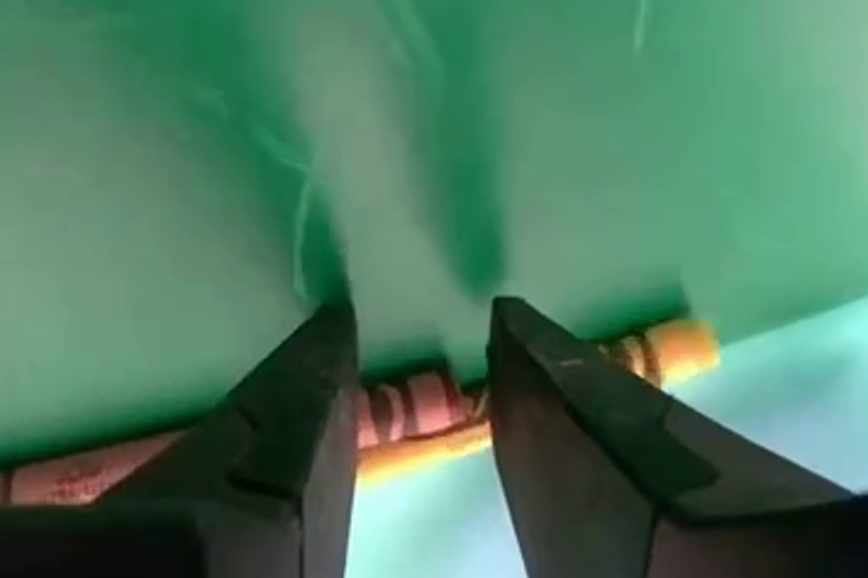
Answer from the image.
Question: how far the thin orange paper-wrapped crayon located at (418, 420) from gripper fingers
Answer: 0.6 in

